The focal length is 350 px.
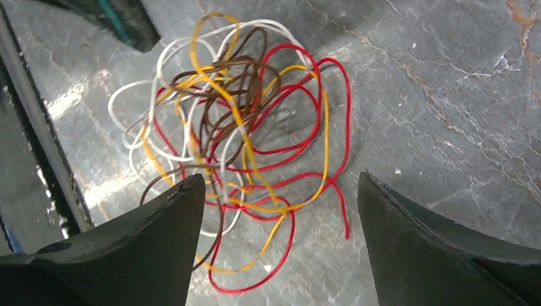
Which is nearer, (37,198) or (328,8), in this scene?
(328,8)

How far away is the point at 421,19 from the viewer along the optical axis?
162mm

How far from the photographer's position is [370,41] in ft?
0.57

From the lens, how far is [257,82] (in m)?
0.19

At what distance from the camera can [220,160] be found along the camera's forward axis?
0.21 meters

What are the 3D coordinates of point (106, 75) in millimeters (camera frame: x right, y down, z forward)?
(-115, -55, 246)

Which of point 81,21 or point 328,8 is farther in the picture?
point 81,21

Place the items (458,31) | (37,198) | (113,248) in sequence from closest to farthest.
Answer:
(113,248), (458,31), (37,198)

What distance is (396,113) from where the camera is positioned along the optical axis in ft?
0.56

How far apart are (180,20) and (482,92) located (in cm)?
17.5

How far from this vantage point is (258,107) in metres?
0.19

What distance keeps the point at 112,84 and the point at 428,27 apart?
0.673ft

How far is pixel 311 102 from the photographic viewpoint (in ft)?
0.62

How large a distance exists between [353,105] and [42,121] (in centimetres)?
25.3

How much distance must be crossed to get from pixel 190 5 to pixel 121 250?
0.18 m

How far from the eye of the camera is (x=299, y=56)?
18.8cm

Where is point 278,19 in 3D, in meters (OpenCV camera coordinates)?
(0.005, -0.074, 0.191)

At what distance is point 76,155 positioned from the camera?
268 mm

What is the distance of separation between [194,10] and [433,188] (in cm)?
17.1

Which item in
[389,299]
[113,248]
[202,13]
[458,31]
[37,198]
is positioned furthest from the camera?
[37,198]

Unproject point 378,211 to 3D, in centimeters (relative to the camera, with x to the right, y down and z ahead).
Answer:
(3.6, 1.9, 11.6)

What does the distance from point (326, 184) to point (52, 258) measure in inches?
5.72

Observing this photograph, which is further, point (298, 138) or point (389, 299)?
point (298, 138)
